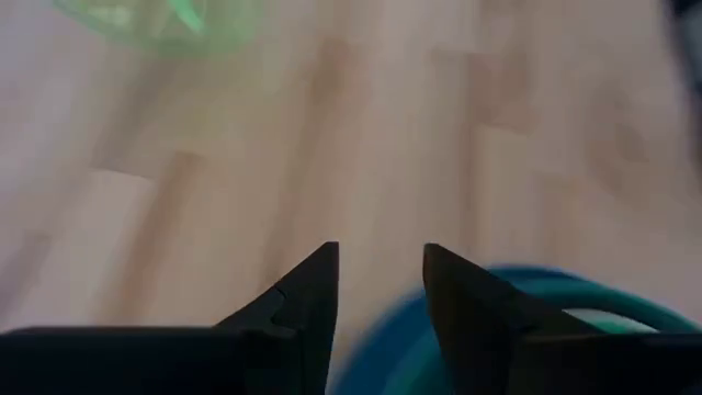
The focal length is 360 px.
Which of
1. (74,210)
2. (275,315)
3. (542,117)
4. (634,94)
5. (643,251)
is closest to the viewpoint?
(275,315)

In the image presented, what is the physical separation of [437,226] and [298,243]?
0.098 meters

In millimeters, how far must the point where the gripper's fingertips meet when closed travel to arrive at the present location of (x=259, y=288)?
138

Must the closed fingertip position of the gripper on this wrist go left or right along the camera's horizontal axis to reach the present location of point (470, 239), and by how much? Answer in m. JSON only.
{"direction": "right", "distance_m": 0.073}

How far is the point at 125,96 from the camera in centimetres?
26.6

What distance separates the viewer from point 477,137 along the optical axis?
0.953 ft

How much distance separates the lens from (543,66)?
1.095ft

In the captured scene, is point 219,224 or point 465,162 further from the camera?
point 465,162

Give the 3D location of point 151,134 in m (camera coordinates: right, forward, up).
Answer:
(-0.146, 0.256, 0.048)

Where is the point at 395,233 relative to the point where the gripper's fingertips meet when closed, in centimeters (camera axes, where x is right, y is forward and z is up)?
(1.9, 14.0, -0.3)

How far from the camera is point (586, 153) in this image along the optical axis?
0.299 meters

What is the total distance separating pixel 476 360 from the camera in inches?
2.85

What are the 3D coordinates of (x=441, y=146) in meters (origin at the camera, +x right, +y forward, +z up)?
(0.070, 0.282, 0.043)

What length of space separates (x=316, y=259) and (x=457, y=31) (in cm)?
32.2

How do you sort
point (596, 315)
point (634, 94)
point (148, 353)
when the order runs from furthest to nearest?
point (634, 94)
point (596, 315)
point (148, 353)

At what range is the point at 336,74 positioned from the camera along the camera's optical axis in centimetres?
29.8

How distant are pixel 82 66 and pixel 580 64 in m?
0.436

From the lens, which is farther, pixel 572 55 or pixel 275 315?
pixel 572 55

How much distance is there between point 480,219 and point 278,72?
0.198 meters

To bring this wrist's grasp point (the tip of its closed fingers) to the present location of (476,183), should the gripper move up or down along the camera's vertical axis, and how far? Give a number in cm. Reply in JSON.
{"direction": "up", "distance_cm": 3.2}

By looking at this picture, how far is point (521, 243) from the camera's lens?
0.258 metres

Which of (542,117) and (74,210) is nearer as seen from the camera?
(74,210)

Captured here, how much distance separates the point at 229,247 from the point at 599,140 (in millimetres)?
315

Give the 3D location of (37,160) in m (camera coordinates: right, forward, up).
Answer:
(-0.214, 0.238, 0.027)

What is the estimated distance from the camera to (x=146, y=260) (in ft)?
0.727

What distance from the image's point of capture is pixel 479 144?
288 millimetres

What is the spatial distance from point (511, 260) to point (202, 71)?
27.7 centimetres
